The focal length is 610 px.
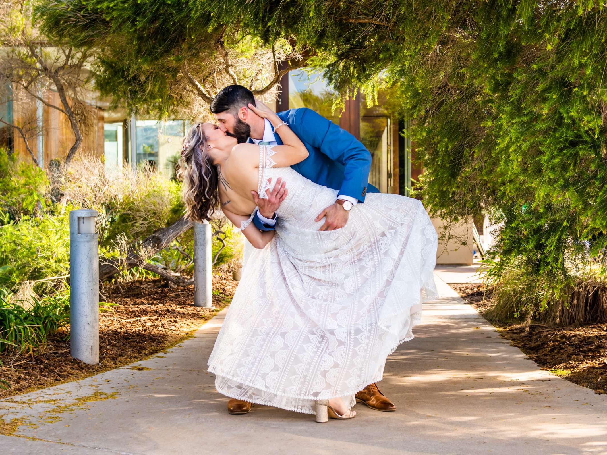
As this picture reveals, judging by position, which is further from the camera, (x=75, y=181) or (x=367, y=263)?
(x=75, y=181)

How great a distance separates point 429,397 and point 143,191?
5.84 meters

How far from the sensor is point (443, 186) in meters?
5.25

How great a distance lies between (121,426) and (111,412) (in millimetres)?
256

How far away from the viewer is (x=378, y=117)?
12.7m

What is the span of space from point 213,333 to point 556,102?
3554 millimetres

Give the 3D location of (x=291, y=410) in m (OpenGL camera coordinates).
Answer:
(-0.06, -0.97, -3.22)

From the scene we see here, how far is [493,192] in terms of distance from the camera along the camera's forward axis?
523cm

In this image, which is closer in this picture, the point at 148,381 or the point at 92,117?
the point at 148,381

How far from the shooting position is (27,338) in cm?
422

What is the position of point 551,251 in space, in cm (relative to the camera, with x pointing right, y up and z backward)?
(165, -16, -402)

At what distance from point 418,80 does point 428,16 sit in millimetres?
924

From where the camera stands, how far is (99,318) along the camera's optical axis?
18.5 feet

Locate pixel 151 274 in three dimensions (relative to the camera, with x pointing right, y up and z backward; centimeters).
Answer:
(-202, -63, -812)

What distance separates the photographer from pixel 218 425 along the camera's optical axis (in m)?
3.03

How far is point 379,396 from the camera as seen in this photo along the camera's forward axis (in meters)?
3.34

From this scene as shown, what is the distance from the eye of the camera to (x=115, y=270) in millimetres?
6680

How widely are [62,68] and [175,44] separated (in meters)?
5.77

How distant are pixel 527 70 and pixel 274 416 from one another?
2.27m

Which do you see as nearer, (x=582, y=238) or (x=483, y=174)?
(x=582, y=238)

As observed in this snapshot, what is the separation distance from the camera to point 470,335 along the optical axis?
17.6 feet

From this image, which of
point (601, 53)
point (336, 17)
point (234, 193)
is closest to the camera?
point (601, 53)

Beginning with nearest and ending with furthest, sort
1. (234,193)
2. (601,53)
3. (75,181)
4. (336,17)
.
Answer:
1. (601,53)
2. (234,193)
3. (336,17)
4. (75,181)
